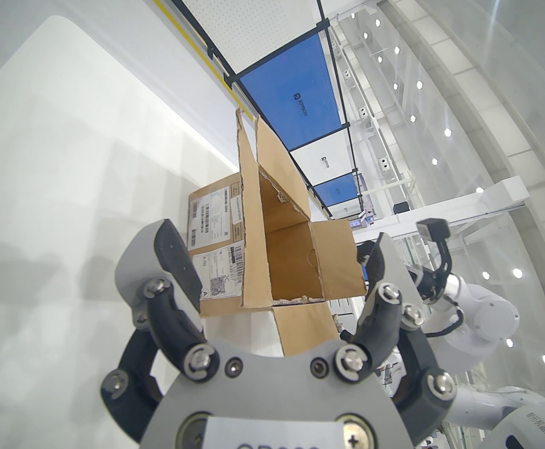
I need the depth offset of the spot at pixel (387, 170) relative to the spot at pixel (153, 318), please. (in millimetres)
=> 5989 mm
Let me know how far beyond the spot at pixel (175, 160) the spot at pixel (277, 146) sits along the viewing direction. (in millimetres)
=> 75 mm
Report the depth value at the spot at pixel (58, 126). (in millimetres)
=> 235 mm
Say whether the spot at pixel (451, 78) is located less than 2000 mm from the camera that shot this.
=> No
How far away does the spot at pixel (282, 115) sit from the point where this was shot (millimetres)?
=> 2653 mm
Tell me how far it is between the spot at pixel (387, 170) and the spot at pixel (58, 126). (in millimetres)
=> 7018 mm
